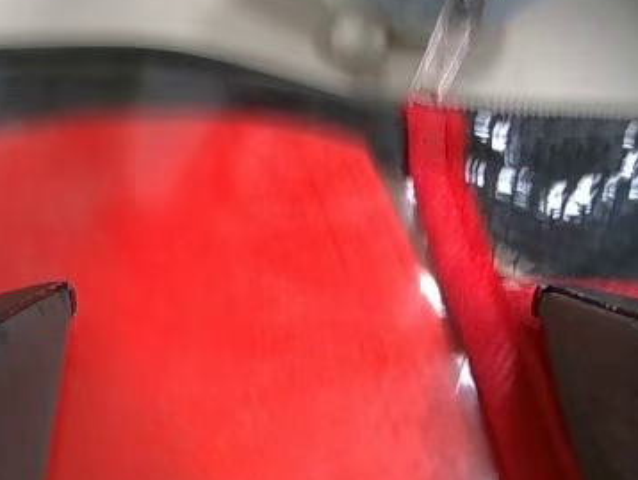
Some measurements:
| true distance the spot at (348, 407) to the spot at (498, 361) | 2.3 cm |
| distance camera to the spot at (407, 314) | 11.3 cm |
| farther of the spot at (34, 471) and the spot at (266, 157) | the spot at (266, 157) |
| 3D distance between the spot at (300, 429) and the spot at (303, 266) | 2.8 cm |
| the spot at (348, 407) z distance from camera | 10.4 cm |
| distance from camera to the spot at (498, 361) | 10.7 cm |
| camera range to the spot at (303, 266) | 11.7 cm |
| depth reading for the spot at (300, 429) | 10.1 cm |
